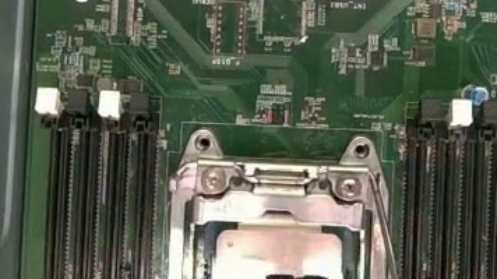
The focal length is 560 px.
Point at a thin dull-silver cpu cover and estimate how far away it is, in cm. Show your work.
Location: (277, 184)
Endpoints: (170, 234), (391, 243)
Apparent size = sqrt((391 - 170)^2 + (243 - 234)^2) = 221 px
Physical size: about 7.7 cm
Depth = focal length * physical size / apparent size = 560 * 7.7 / 221 = 19.5 cm
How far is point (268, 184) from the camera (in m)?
0.19
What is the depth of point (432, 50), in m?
0.20
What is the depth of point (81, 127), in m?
0.19
